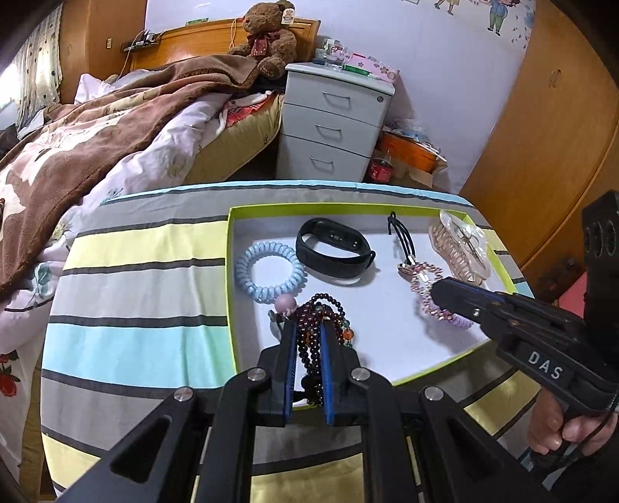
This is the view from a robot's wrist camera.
> Tell me which of the white drawer cabinet seen at <333, 122> and the pink crystal hair clip seen at <421, 279> sits nearer to the lens.
the pink crystal hair clip
> Under 30 inches from the camera, the cola bottle seen at <380, 169>? Reply YES or NO.
NO
> Which is farther out, the orange box seen at <411, 152> or the striped cloth seen at <147, 293>?
the orange box
> I'm trying to figure out if the point at <299, 288> or the point at <147, 104> is closer to the camera. Which?
the point at <299, 288>
> Determine whether the point at <468, 198> is positioned at a distance of less than 30 inches from the camera. Reply YES or NO.
NO
